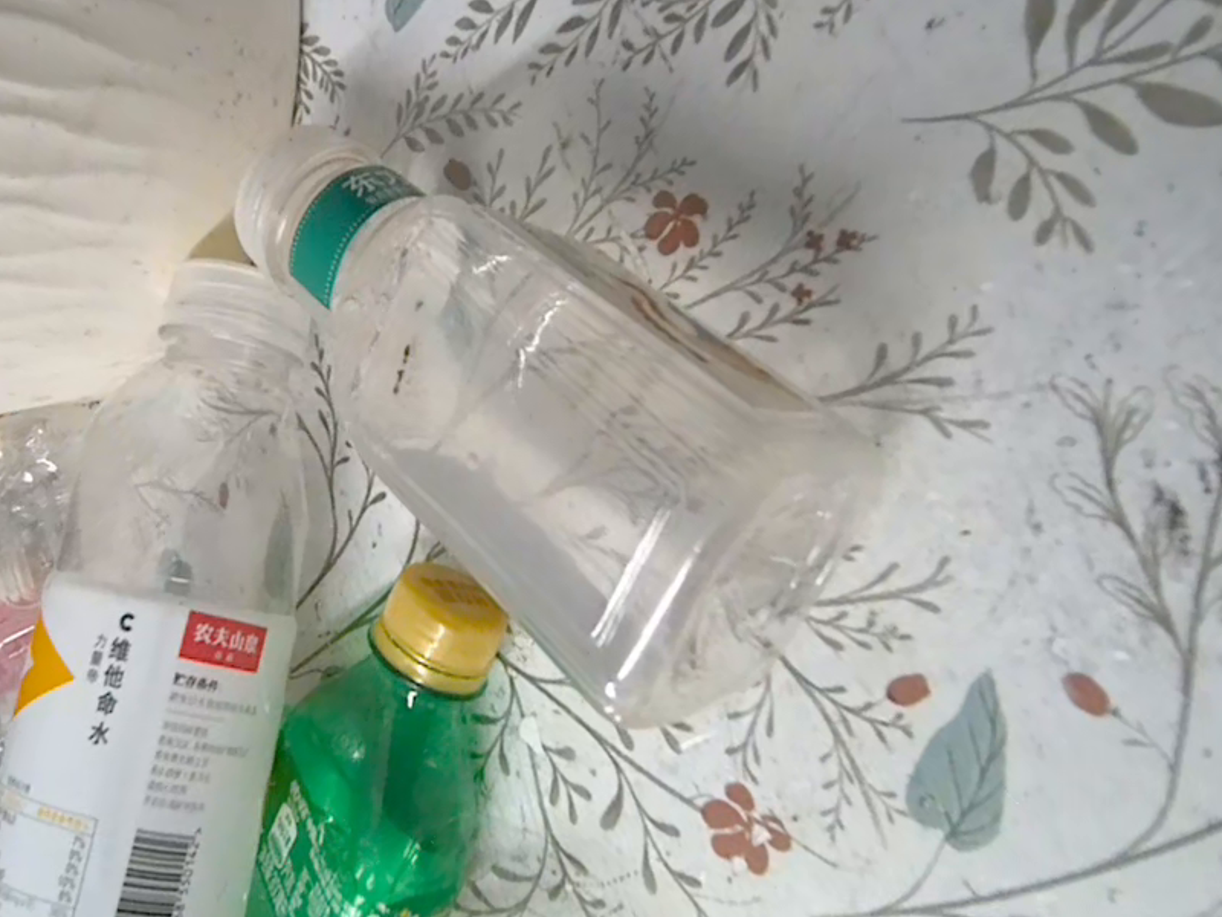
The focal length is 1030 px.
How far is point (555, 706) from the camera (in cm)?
25.6
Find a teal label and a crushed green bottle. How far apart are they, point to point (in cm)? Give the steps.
Teal label: at (364, 190), depth ≈ 23.9 cm
Crushed green bottle: at (375, 793), depth ≈ 25.2 cm
Offset in the image plane ≈ 13.6 cm
Depth offset = 25.2 - 23.9 = 1.3 cm
Distance = √(offset in the image plane² + depth offset²) = √(13.6² + 1.3²) = 13.7 cm
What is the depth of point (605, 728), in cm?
24.8
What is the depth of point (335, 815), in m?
0.253
